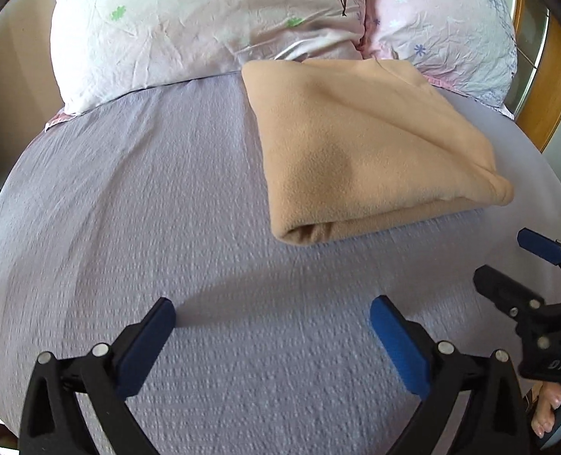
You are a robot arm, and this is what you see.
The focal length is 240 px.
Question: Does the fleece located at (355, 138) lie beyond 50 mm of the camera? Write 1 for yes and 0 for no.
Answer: 1

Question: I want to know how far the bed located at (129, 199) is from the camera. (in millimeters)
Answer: 153 mm

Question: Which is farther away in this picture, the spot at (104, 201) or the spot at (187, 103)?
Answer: the spot at (187, 103)

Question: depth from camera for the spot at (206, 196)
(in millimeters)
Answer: 154 mm

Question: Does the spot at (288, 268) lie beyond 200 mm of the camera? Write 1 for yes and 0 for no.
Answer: 0

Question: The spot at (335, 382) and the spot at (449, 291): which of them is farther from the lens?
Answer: the spot at (449, 291)

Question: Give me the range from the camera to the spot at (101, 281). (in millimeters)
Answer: 115 mm

